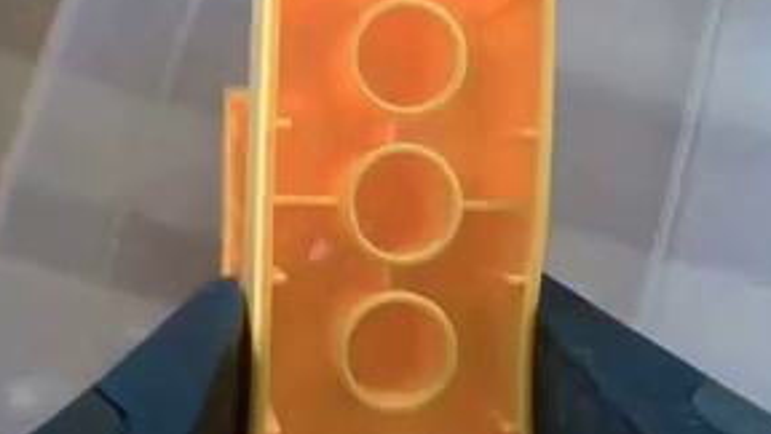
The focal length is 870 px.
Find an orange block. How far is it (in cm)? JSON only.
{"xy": [400, 191], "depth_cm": 9.3}
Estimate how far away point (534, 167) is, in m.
0.093
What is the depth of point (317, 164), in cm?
9.3
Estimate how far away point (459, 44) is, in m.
0.092
